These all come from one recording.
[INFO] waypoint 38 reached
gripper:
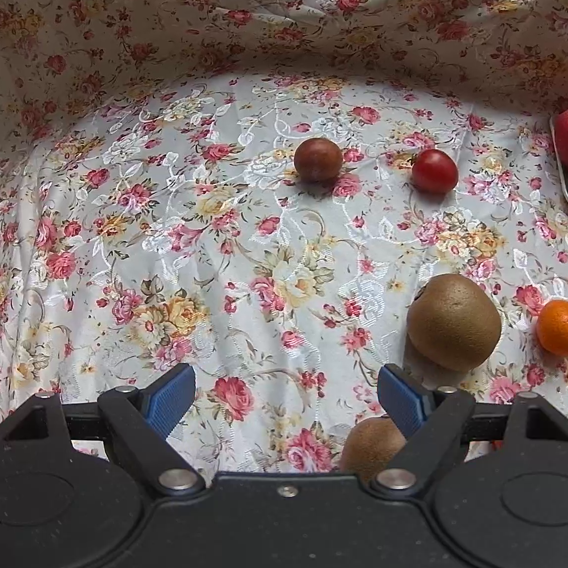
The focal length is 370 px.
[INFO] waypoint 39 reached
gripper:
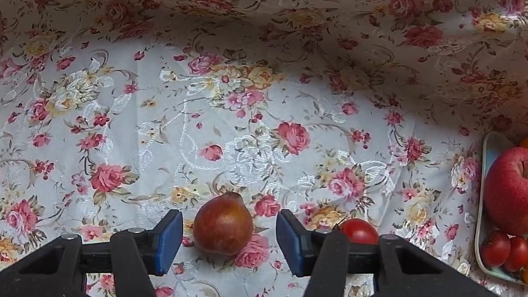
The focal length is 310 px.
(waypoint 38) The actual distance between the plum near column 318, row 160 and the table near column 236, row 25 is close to 7.2 inches.
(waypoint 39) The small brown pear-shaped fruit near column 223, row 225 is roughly 1.4 inches across.
